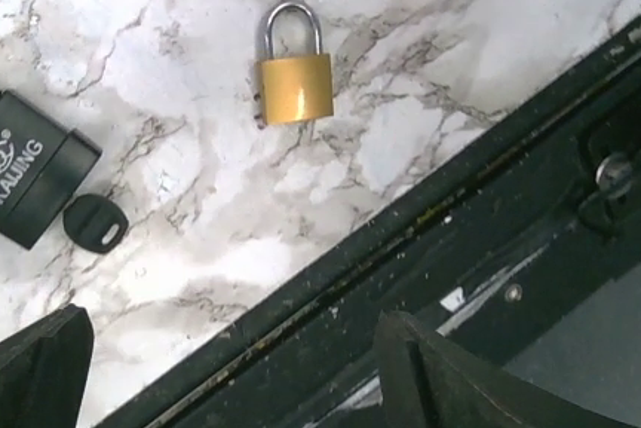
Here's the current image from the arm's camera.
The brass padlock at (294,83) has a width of 3 cm.
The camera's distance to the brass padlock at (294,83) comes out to 28 cm.
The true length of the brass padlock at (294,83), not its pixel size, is 6 cm.
